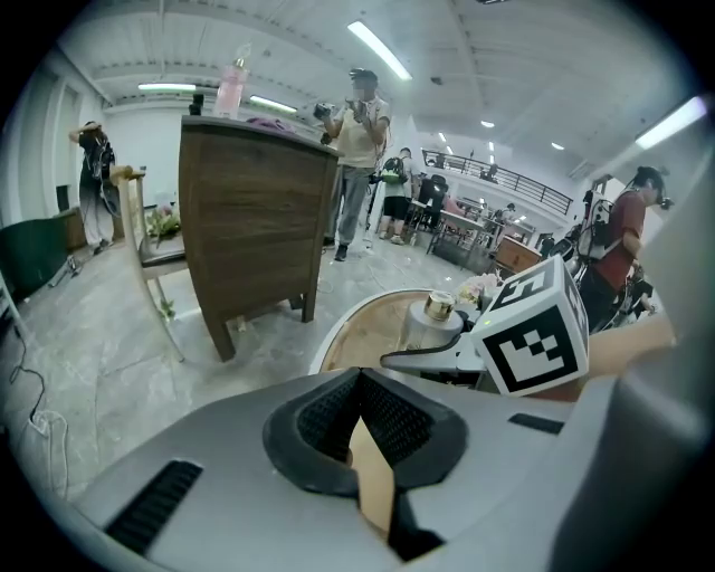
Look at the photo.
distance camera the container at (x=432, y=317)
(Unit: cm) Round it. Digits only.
17

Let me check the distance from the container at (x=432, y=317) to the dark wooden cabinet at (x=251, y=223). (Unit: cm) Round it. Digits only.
49

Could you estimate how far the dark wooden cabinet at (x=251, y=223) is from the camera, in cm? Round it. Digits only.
40

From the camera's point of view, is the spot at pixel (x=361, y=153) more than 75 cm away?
Yes.

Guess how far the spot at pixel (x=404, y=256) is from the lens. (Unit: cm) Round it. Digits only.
225

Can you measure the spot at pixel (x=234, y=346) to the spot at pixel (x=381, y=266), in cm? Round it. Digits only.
143

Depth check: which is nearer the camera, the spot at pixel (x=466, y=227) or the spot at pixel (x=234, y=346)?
spot at pixel (x=234, y=346)

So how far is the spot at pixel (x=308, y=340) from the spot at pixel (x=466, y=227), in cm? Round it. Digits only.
276

